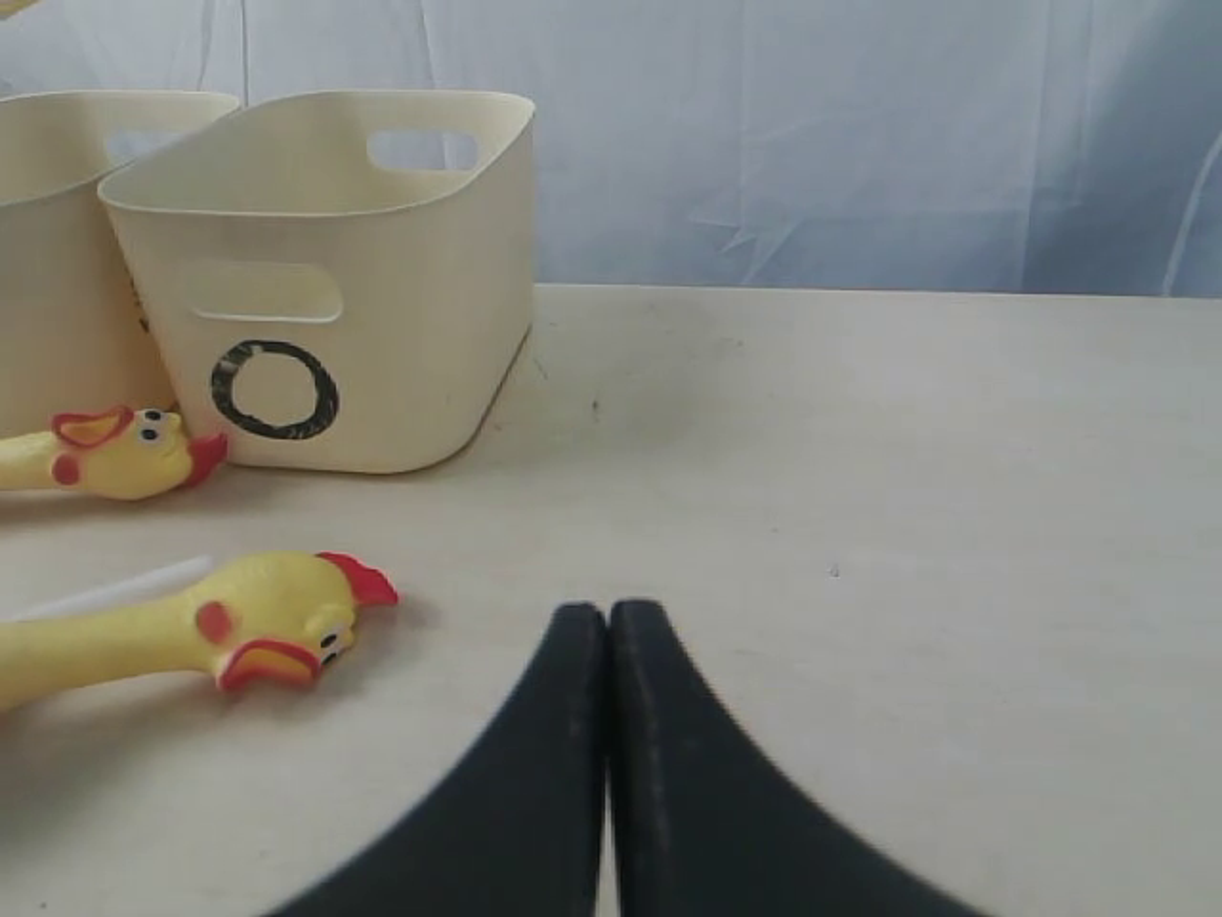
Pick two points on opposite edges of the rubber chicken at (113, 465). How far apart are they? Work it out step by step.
Physical span ≈ 4.3 cm
Edges: (113, 409), (113, 497)
Apparent span = 497 − 409 = 88 px
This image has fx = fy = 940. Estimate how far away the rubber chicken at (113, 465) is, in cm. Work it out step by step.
Depth = focal length × physical span ÷ apparent span = 940 × 4.3 ÷ 88 = 45.9 cm
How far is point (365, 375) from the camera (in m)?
0.447
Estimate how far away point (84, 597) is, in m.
0.416
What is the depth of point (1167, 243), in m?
0.736
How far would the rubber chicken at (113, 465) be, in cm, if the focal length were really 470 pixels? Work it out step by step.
Depth = focal length × physical span ÷ apparent span = 470 × 4.3 ÷ 88 = 23.0 cm
